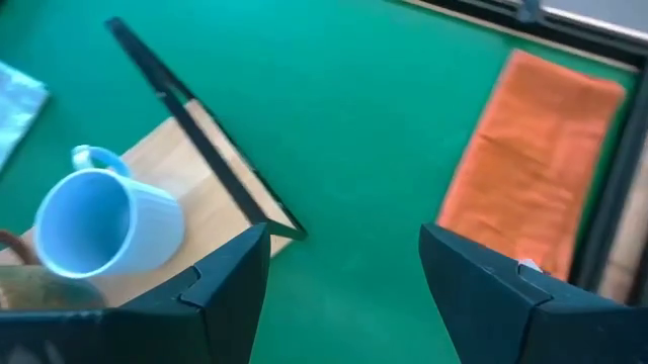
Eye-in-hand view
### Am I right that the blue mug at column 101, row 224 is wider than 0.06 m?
yes

